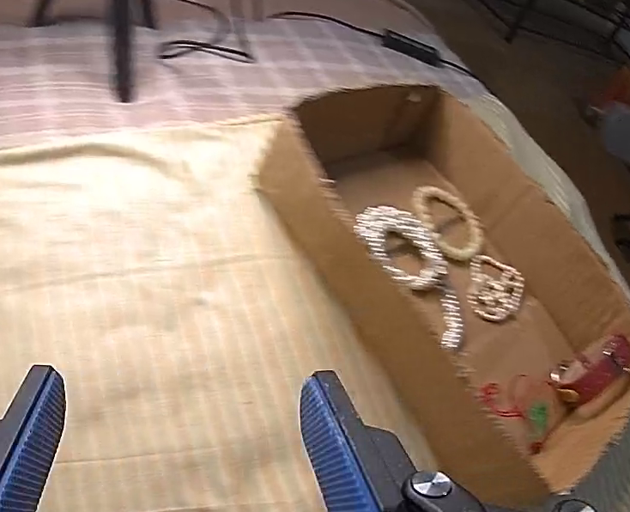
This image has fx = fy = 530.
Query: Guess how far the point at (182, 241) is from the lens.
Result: 0.291 metres or so.
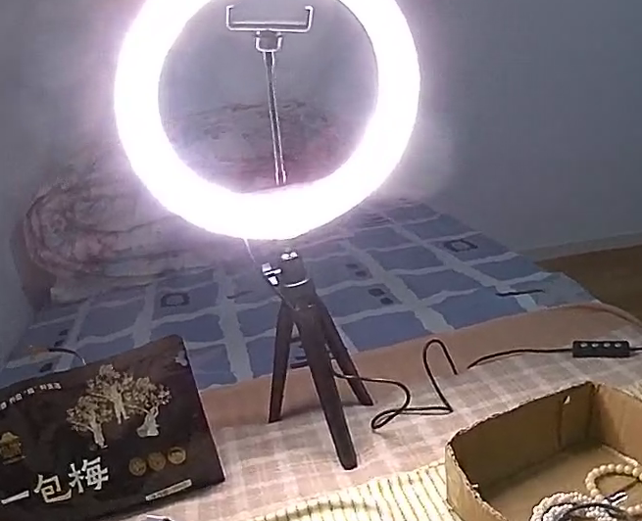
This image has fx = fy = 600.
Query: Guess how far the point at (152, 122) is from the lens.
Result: 0.471 metres or so.
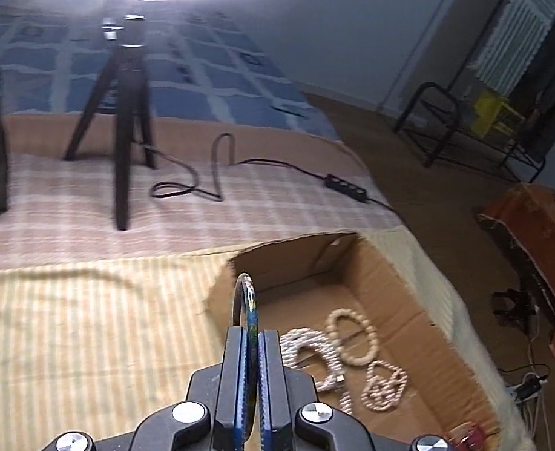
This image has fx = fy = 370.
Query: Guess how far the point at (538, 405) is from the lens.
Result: 0.854 metres or so.
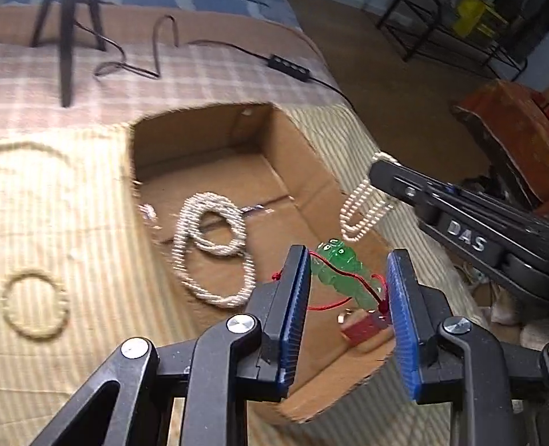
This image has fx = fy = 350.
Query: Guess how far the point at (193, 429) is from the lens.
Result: 0.054 metres or so.
